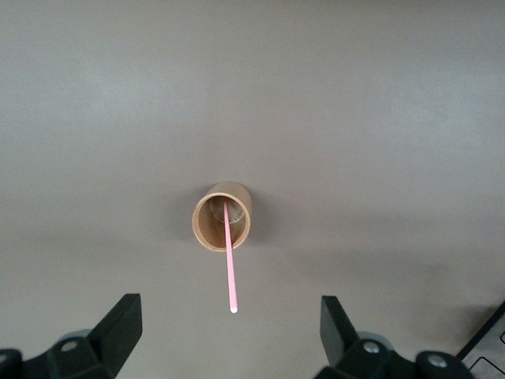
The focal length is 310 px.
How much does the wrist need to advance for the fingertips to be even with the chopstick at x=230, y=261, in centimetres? About 22 cm along the axis.
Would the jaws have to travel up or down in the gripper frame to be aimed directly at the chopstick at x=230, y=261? Shift down.
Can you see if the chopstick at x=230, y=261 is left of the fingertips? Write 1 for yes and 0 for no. 1
